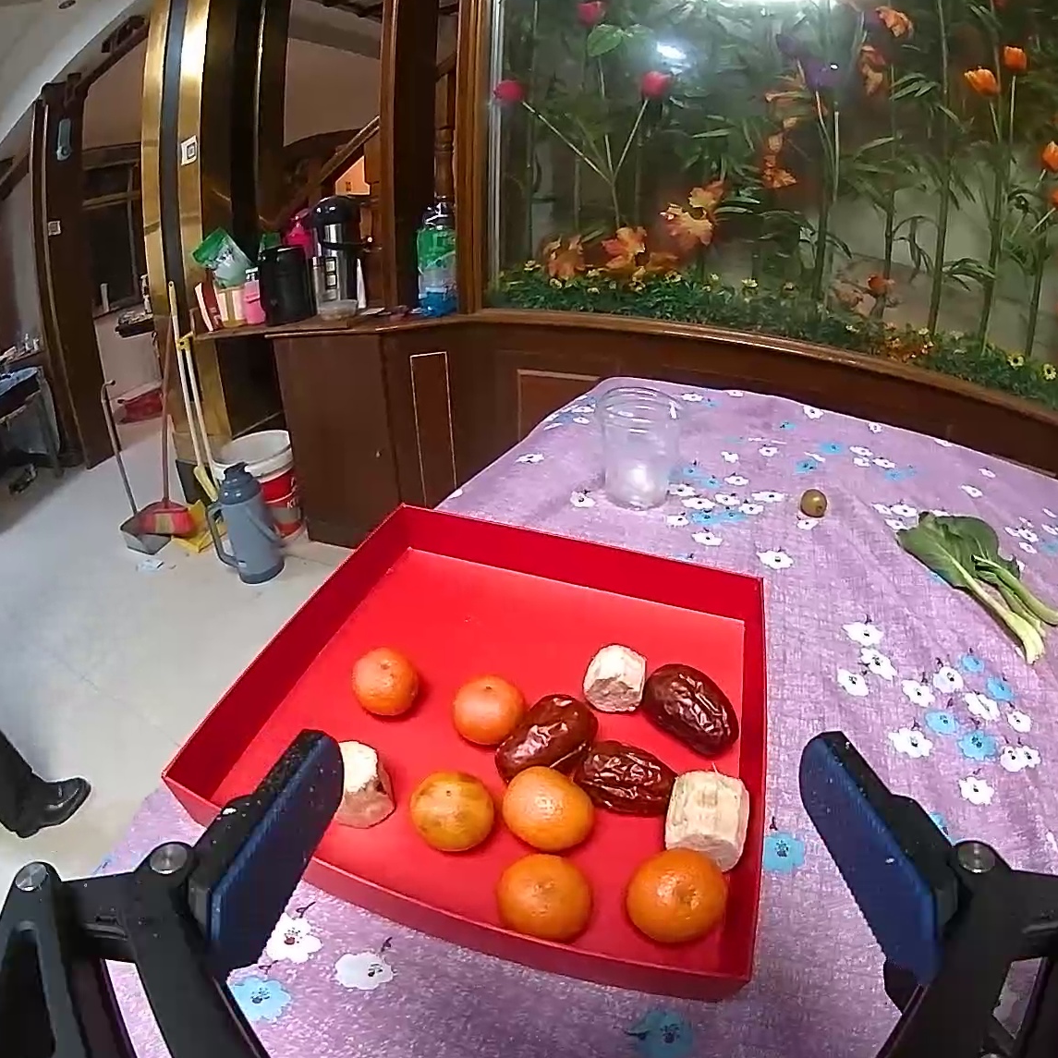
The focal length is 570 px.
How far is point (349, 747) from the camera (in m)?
0.221
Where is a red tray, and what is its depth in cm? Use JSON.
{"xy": [474, 597], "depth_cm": 34.5}
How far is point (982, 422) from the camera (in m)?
1.131
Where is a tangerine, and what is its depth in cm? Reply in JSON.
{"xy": [541, 889], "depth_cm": 17.5}
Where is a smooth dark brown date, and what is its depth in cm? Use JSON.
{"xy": [685, 701], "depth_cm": 25.6}
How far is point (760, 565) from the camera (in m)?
0.403
